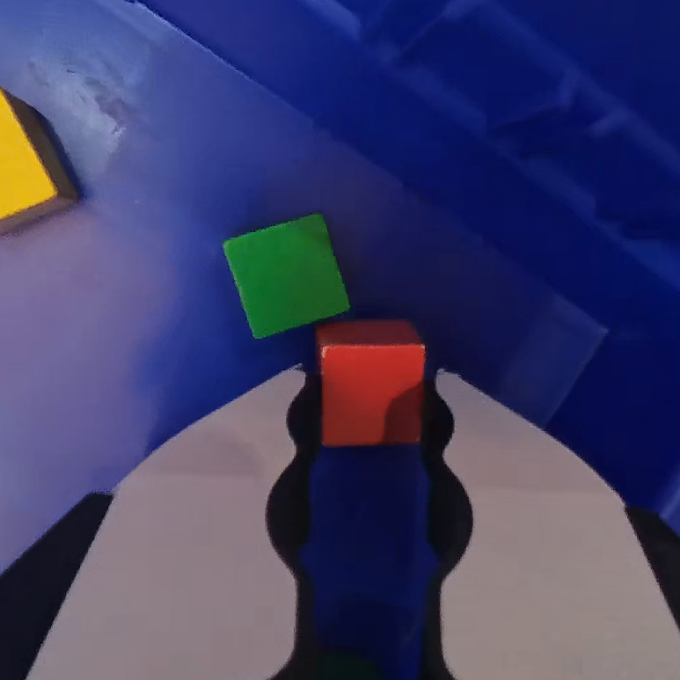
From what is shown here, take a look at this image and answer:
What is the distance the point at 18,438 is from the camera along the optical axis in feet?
0.522

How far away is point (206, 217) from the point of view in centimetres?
15.8

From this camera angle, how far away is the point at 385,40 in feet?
0.353

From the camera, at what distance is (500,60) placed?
9.5 centimetres

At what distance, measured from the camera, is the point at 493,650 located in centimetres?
6.9

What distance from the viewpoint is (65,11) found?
0.492ft

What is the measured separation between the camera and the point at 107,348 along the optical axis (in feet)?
0.523

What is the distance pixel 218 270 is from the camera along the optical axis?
0.525 ft

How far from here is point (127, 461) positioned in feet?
0.535
